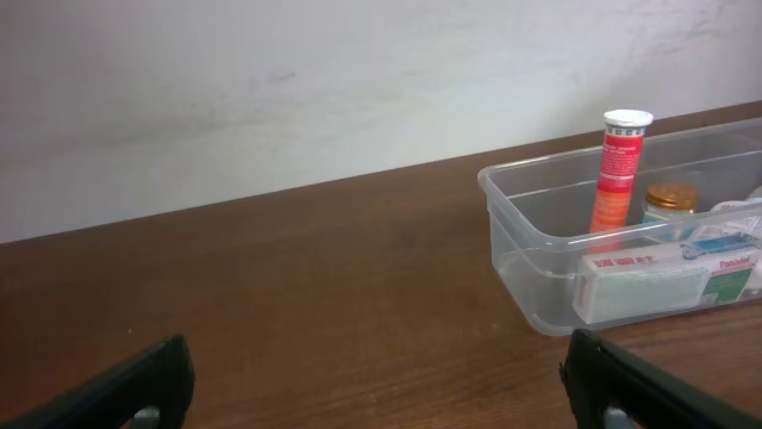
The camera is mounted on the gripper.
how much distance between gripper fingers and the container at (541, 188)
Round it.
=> 12 inches
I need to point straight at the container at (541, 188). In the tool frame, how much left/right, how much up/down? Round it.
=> 6 inches right / 3 inches down
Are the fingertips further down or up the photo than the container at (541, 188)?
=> down
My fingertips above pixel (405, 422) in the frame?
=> yes
